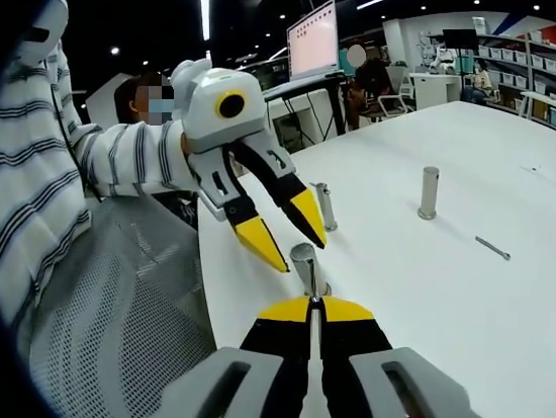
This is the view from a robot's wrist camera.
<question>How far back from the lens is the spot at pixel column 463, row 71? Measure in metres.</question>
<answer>Around 1.914 m</answer>
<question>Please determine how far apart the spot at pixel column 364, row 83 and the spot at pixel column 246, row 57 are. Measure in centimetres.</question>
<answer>Around 414.9 cm</answer>
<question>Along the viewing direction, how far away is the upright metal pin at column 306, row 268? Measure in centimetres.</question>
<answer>Around 15.9 cm</answer>
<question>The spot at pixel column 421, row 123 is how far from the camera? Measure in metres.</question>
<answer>Around 0.493 m</answer>
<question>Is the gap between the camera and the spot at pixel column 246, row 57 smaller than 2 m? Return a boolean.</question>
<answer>False</answer>
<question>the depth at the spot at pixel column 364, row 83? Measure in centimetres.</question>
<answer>Around 183.9 cm</answer>
